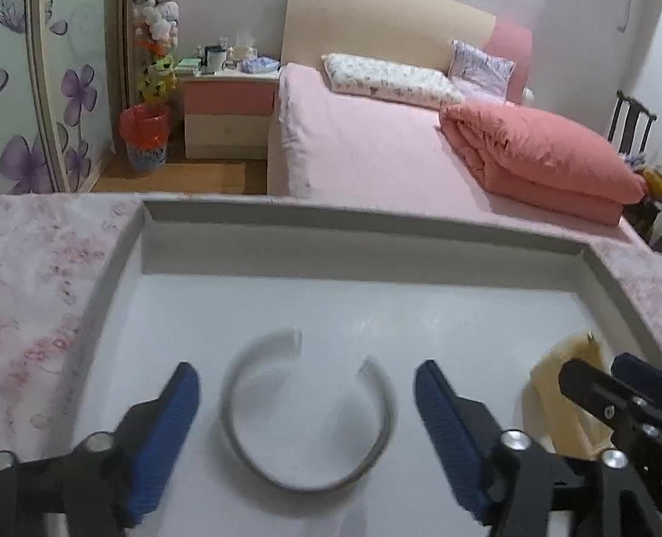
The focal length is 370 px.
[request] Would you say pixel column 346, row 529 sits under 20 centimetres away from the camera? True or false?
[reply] true
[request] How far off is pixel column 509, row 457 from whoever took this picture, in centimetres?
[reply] around 7 centimetres
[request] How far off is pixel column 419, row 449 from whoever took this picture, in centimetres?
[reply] around 15 centimetres
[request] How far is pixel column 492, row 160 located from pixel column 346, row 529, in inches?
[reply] around 45 inches
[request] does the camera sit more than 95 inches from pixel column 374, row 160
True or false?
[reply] false
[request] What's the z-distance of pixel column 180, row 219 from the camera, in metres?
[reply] around 0.20 metres
